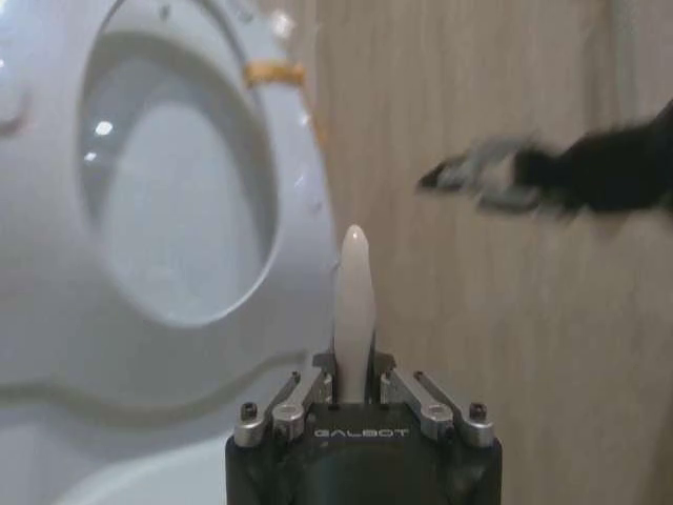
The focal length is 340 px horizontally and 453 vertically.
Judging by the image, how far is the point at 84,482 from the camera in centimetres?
30.2

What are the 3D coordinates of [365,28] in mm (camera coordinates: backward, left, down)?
(-846, -66, -427)

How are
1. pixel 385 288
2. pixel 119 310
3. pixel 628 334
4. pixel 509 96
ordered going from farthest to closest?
1. pixel 385 288
2. pixel 509 96
3. pixel 628 334
4. pixel 119 310

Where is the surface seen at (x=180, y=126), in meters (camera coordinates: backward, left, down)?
(-0.448, 0.209, -0.129)

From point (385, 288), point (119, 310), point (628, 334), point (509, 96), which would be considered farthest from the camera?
point (385, 288)

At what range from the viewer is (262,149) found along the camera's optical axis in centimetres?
46.0

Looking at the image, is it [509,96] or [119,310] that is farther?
[509,96]

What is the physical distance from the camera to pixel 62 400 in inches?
11.50

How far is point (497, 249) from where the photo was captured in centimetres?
57.0

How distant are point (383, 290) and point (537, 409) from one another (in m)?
0.321

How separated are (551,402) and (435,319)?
0.206m

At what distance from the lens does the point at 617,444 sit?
44.1 cm

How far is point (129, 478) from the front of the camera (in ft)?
1.056

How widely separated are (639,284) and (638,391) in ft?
0.339

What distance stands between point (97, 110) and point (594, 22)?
69.7 centimetres

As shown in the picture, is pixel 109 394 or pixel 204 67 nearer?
pixel 109 394

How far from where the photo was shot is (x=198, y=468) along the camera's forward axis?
14.12 inches

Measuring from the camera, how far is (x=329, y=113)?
0.908m

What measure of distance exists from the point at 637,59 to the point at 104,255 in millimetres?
689

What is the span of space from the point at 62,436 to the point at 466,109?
2.210 ft

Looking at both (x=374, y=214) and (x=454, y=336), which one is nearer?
(x=454, y=336)

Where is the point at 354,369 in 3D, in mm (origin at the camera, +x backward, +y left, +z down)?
(-166, -8, 41)

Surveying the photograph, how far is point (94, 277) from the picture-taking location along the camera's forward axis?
0.289 meters
